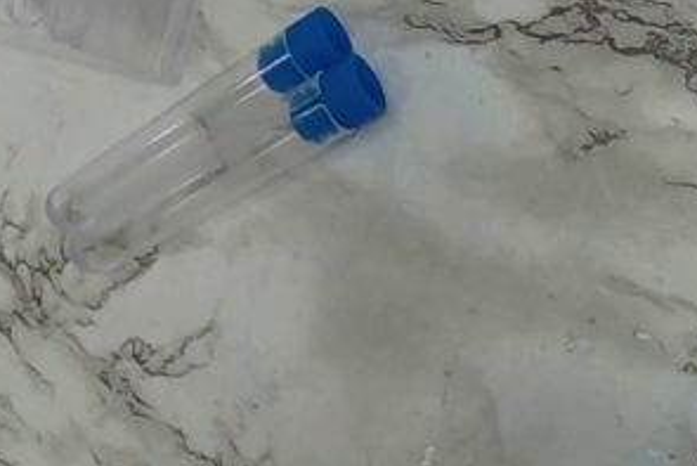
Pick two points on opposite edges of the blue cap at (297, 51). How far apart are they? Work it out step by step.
True size ≈ 1.9 cm
Edge pixels: (260, 73), (342, 26)
Apparent size = √((342 − 260)² + (73 − 26)²) = 95 px
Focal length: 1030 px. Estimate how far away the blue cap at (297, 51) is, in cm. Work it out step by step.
Depth = focal length × true size ÷ apparent size = 1030 × 1.9 ÷ 95 = 20.6 cm
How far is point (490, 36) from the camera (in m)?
0.20
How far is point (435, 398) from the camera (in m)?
0.20
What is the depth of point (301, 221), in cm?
21.8
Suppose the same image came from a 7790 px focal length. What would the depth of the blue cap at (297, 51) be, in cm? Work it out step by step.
Depth = focal length × true size ÷ apparent size = 7790 × 1.9 ÷ 95 = 155.8 cm
